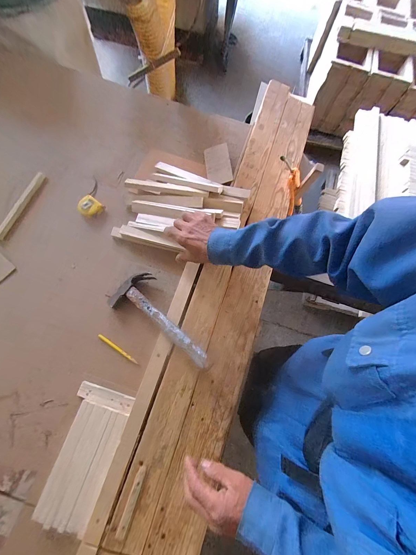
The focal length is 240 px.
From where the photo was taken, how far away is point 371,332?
28.9cm

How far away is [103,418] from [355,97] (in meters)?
1.936

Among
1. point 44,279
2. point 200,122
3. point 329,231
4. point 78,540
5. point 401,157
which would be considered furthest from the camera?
point 401,157

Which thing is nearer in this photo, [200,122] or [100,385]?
[100,385]

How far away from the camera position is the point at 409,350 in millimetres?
230

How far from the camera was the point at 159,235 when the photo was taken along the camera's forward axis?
597mm

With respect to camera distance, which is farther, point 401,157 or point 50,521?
point 401,157

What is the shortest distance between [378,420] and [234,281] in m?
0.404

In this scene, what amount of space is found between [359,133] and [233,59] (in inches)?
38.26

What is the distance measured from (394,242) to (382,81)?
1.552m

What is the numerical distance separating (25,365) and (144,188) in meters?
0.506

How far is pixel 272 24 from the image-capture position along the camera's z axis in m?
1.679

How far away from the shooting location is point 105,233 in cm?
64.3

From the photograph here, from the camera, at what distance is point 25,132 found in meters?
0.703

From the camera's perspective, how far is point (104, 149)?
717mm

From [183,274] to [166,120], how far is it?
1.650ft

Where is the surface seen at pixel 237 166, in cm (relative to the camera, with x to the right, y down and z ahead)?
(8.3, -30.6, 66.4)

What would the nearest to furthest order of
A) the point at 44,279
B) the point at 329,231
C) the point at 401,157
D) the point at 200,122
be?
the point at 329,231 < the point at 44,279 < the point at 200,122 < the point at 401,157

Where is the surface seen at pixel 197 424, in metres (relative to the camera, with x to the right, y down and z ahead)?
(-0.021, 0.311, 0.494)

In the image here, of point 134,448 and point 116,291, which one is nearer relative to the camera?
point 134,448

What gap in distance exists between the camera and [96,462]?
0.471 meters

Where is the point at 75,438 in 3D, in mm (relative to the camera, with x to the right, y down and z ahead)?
(-270, 331, 484)

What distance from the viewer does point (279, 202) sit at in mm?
668
